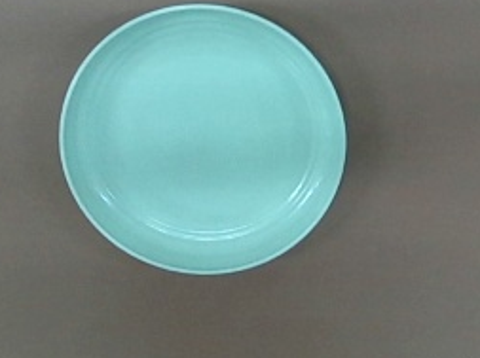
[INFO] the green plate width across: 20 centimeters
